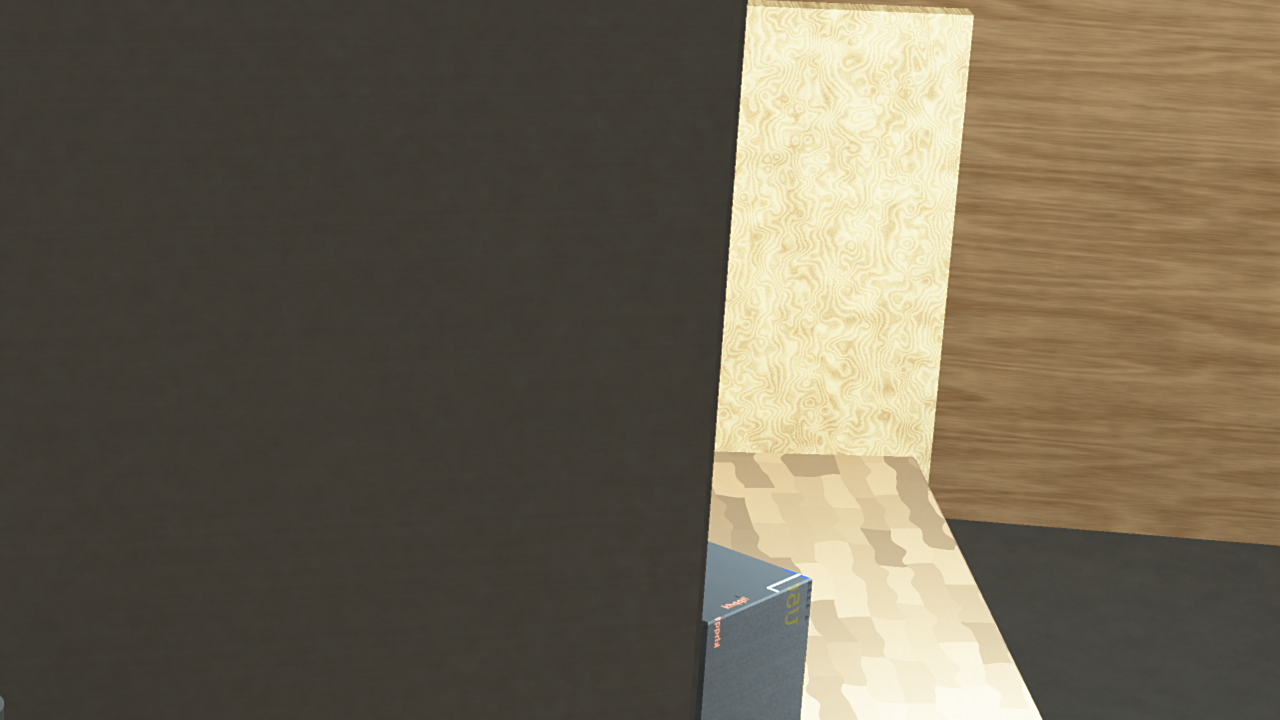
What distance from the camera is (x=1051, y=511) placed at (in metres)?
4.41

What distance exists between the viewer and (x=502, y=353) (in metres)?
1.13

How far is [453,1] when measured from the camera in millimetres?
1079

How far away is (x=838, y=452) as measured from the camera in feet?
7.09

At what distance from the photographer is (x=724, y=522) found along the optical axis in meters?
2.03

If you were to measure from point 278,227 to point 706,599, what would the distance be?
1.122ft

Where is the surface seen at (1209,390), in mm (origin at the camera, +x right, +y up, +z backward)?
(772, -41, -4340)

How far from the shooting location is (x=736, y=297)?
2.12 meters

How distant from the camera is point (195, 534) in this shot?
3.653ft

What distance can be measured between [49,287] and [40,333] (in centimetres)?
1.6

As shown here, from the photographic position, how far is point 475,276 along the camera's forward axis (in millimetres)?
1114

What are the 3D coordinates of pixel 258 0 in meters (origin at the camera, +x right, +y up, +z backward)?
(-0.126, 0.119, -1.059)

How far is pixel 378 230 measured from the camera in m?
1.10

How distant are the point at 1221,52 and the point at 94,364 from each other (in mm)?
3277

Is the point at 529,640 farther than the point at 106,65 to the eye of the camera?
Yes

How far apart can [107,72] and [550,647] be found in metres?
0.27

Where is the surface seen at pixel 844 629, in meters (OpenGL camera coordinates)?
(0.120, -0.158, -1.878)

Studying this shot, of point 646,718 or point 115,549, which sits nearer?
point 115,549

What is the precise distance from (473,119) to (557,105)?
30 mm

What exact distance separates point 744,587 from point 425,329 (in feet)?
0.99
